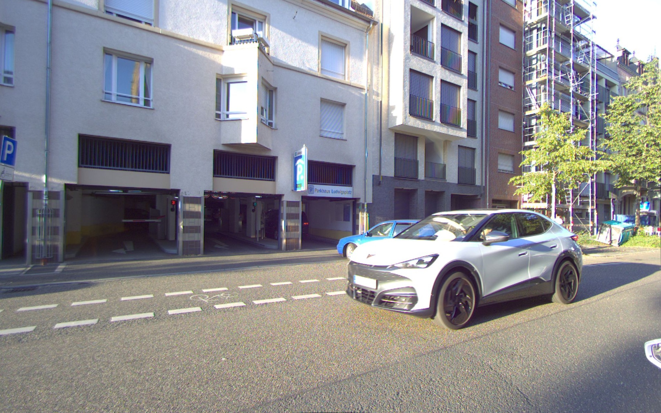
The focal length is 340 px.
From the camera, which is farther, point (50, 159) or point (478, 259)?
point (50, 159)

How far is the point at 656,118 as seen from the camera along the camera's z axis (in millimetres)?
20018

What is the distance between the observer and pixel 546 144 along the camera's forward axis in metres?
14.9

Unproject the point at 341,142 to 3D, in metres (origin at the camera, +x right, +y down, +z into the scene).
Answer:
(0.37, -2.95, 15.69)

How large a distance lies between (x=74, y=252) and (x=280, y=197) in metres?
7.35

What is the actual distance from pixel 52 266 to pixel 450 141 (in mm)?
18901

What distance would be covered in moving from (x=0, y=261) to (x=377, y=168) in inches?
555

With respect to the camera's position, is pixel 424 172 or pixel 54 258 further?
pixel 424 172

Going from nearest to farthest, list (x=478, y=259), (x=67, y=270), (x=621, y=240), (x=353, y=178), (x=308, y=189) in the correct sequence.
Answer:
1. (x=478, y=259)
2. (x=67, y=270)
3. (x=308, y=189)
4. (x=353, y=178)
5. (x=621, y=240)

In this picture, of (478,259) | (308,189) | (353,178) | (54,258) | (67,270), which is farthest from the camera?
(353,178)

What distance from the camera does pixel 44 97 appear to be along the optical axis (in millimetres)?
9777

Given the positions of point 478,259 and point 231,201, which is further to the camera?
point 231,201

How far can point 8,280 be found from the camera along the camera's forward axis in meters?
7.61

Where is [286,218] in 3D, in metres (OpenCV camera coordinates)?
(-1.94, 0.39, 14.18)

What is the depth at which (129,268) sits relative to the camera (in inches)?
364

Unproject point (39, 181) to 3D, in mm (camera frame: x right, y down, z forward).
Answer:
(-8539, -770, 9845)

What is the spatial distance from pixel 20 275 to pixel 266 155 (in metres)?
9.39

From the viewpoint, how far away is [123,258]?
411 inches

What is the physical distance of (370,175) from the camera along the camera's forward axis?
16.7 metres

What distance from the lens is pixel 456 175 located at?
20627 mm

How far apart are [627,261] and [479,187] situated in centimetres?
1060

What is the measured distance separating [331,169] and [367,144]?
2.34 m

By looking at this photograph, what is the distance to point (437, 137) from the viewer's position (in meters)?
19.8
